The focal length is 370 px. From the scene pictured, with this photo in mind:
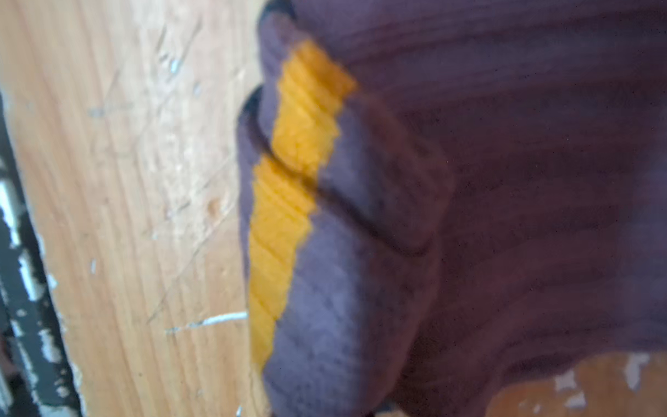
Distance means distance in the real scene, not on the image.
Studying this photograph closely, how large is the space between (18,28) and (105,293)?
0.060 meters

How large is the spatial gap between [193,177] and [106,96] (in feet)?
0.079

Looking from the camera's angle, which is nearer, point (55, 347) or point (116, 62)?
point (116, 62)

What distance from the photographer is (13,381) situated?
4.39 inches

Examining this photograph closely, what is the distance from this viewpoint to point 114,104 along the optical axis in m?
0.077

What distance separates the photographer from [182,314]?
0.099m

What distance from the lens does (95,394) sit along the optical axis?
0.359 ft

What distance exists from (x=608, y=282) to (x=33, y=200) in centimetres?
14.2

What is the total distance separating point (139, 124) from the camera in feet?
0.258

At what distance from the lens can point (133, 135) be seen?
0.261ft

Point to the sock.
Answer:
[548, 139]

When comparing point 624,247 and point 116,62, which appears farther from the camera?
point 624,247

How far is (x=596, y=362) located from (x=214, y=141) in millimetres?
119

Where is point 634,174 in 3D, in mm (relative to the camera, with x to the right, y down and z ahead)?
(69, -8, 87)

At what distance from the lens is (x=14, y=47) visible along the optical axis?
0.233 ft

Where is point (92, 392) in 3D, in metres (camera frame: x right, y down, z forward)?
(-0.070, 0.049, 0.109)

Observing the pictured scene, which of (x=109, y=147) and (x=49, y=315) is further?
(x=49, y=315)

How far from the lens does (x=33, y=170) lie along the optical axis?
8.2cm
